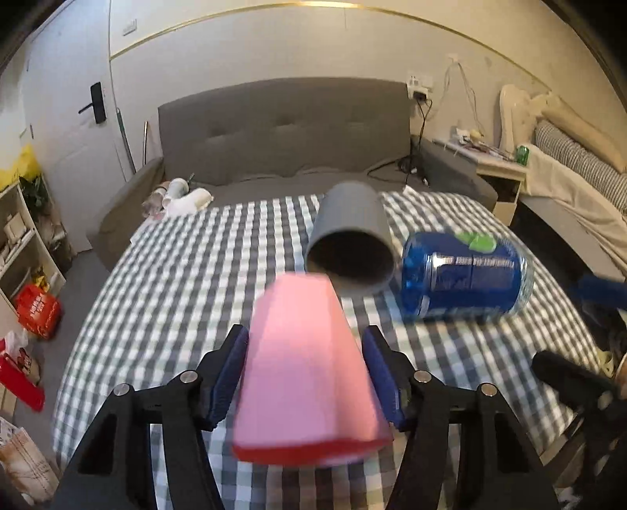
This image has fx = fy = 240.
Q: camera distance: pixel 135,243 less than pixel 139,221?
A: Yes.
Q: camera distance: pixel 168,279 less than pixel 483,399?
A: No.
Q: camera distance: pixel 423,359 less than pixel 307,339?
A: No.
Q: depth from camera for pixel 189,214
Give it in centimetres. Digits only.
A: 34.4
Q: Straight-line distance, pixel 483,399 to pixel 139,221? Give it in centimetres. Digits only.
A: 104.0
